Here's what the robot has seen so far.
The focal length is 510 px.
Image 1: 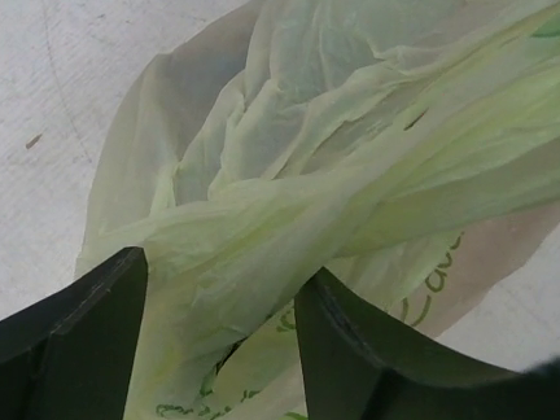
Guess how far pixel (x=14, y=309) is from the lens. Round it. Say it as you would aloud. thirty centimetres
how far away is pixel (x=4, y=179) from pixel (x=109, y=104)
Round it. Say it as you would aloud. eight centimetres
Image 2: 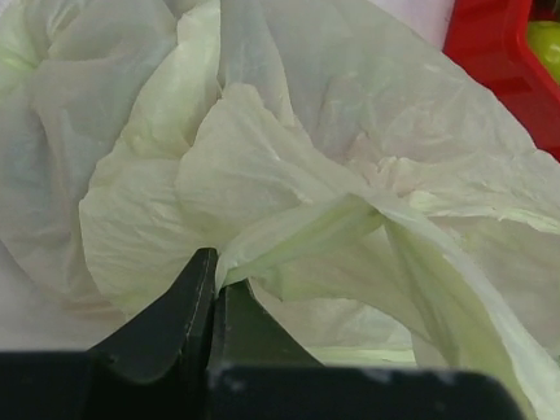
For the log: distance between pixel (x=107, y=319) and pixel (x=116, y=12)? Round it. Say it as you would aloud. sixteen centimetres
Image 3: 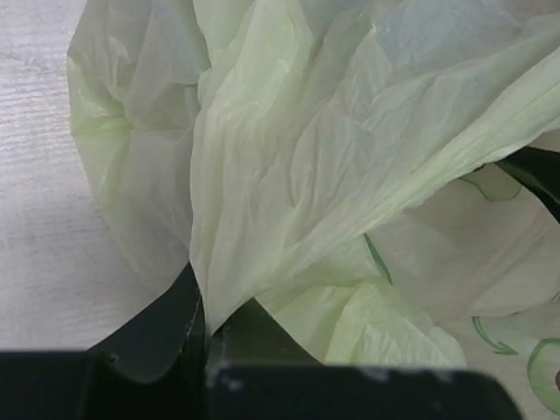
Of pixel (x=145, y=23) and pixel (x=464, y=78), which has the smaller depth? pixel (x=464, y=78)
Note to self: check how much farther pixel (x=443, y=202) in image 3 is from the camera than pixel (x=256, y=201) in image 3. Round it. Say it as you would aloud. thirteen centimetres
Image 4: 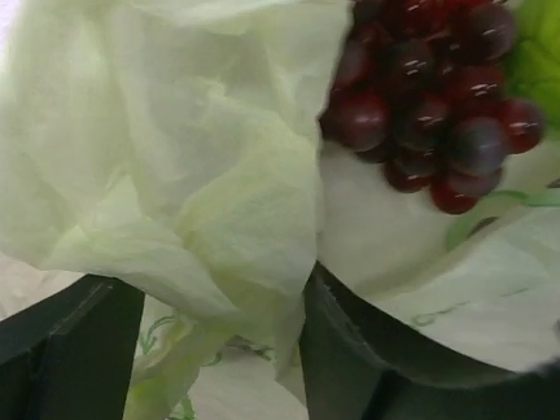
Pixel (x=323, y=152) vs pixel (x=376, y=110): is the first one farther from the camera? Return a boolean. true
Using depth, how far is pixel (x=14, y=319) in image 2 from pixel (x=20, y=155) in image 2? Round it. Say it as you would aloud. eight centimetres
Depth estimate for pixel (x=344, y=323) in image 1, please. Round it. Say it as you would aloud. nine centimetres
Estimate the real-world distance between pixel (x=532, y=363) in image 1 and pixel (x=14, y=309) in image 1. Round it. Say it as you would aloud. thirty-two centimetres
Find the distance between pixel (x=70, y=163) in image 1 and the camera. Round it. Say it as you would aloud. thirty-one centimetres
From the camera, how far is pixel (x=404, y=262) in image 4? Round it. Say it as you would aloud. twenty-five centimetres
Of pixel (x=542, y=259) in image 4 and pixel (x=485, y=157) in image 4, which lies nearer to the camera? pixel (x=485, y=157) in image 4
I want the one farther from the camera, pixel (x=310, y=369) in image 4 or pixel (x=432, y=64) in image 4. pixel (x=432, y=64) in image 4
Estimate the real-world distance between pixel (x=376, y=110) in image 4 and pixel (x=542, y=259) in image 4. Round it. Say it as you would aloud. ten centimetres
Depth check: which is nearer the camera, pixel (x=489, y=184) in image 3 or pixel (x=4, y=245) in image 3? pixel (x=4, y=245) in image 3
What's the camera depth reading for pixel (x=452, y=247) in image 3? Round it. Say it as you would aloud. twenty-five centimetres
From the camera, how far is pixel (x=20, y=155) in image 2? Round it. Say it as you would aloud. twenty-two centimetres
